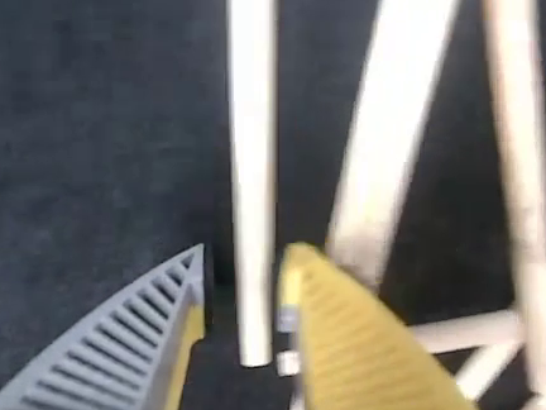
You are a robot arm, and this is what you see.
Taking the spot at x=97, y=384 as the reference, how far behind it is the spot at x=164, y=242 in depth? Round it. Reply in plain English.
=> Roughly 0.03 m.
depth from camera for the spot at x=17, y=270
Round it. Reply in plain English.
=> About 0.12 m.
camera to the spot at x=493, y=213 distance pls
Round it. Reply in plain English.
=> 0.12 m or so.
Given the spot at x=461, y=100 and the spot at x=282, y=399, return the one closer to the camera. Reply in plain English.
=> The spot at x=461, y=100 is nearer.
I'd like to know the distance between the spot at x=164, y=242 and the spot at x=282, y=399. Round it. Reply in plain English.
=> About 0.05 m apart.
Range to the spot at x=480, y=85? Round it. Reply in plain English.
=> About 0.11 m from the camera.
